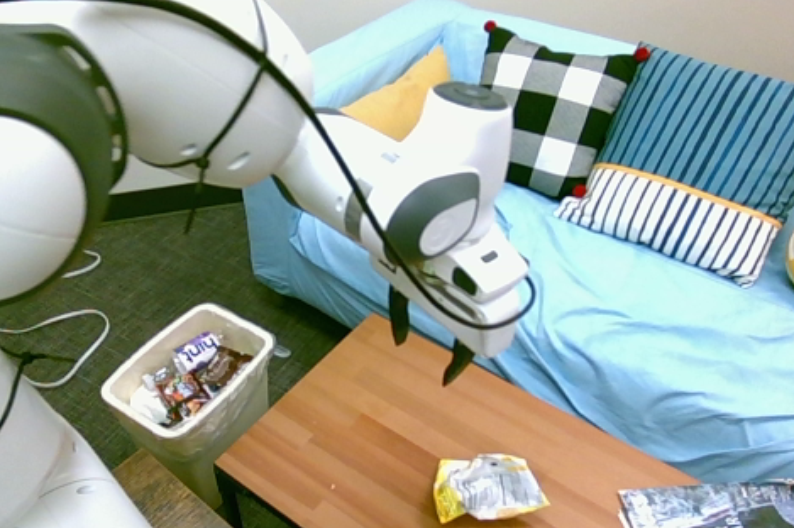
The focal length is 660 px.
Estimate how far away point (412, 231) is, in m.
0.54
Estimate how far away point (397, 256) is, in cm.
56.5
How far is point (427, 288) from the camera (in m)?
0.73
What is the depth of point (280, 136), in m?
0.37
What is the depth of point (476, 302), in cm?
65.2
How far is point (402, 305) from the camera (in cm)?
79.8
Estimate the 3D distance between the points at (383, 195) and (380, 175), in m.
0.02
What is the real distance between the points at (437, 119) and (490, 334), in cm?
22.1
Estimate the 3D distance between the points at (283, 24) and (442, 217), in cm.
24.0
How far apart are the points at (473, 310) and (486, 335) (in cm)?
3.1
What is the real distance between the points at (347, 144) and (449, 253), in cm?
15.0
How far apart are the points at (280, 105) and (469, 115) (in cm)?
25.0
